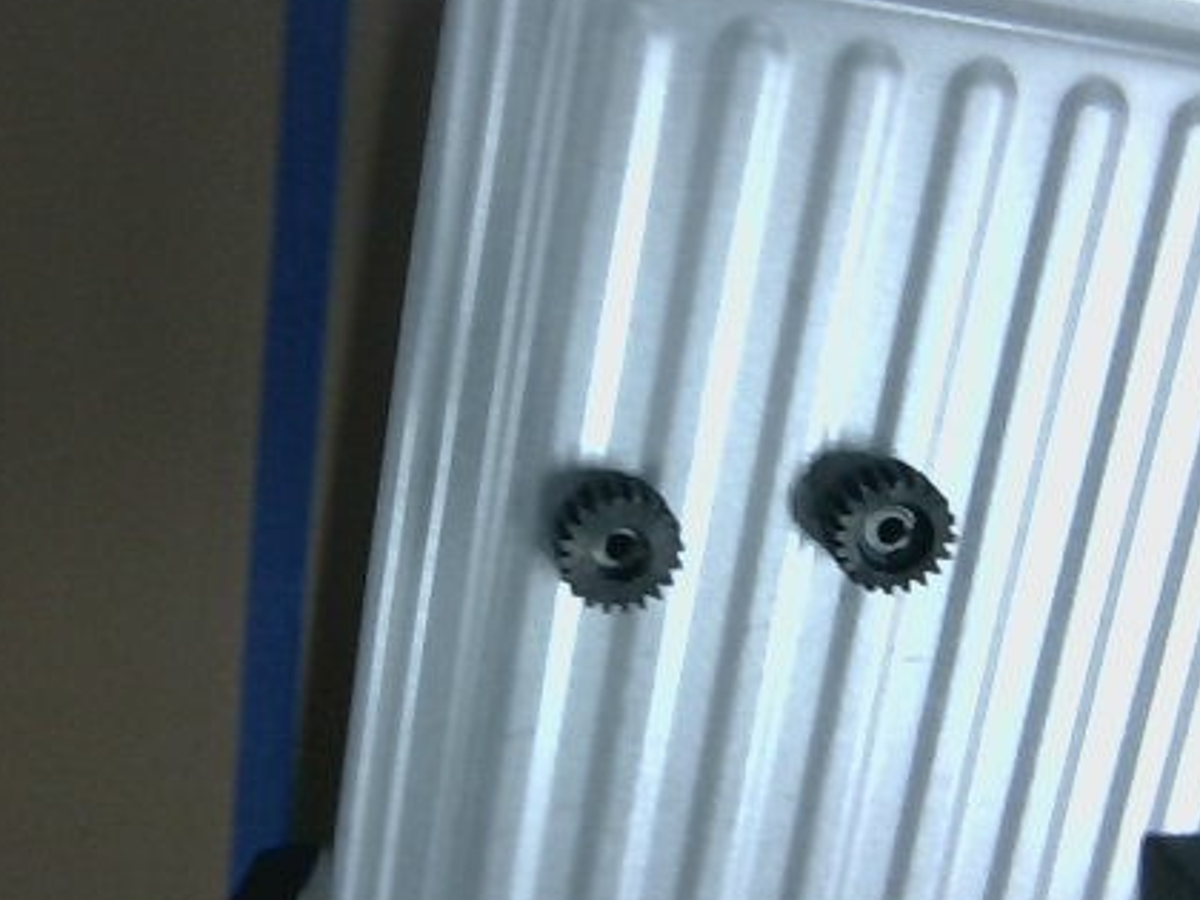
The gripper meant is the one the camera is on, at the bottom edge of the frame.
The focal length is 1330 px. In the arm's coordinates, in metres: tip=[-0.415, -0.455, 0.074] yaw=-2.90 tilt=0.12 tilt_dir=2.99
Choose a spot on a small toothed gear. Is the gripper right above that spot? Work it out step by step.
Small toothed gear: pixel (612, 521)
Where the gripper would land: (646, 645)
Gap right in the picture: about -0.007 m
Gap up in the picture: about 0.026 m
Picture right, in the arm's axes = (cos(yaw), sin(yaw)) = (cos(-2.90), sin(-2.90)) = (-0.971, -0.239)
Picture up, in the arm's axes = (-sin(yaw), cos(yaw)) = (0.239, -0.971)
Move = gap right * picture right + gap up * picture up = -0.007 * (-0.971, -0.239) + 0.026 * (0.239, -0.971) = (0.013, -0.024) m
Target = tip + move = (-0.415, -0.455) + (0.013, -0.024) = (-0.402, -0.479) m
Length of the move = sqrt(0.013^2 + (-0.024)^2) = 0.027 m
Lined up (within 0.02 m)? 0.027 >= 0.02, so no
